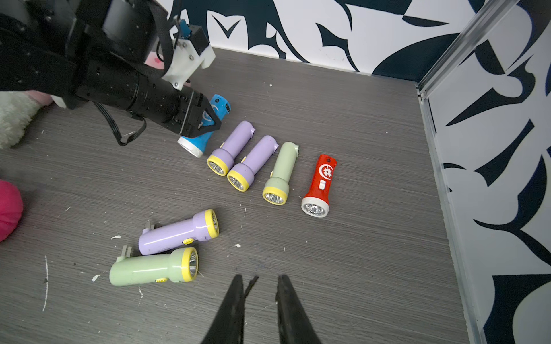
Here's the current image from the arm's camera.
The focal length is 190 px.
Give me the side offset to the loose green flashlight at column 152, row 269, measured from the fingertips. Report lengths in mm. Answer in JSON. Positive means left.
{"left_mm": 168}
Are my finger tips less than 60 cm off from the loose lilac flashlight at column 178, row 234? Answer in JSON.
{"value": true}
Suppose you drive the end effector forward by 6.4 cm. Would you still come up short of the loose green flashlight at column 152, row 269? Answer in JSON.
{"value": true}
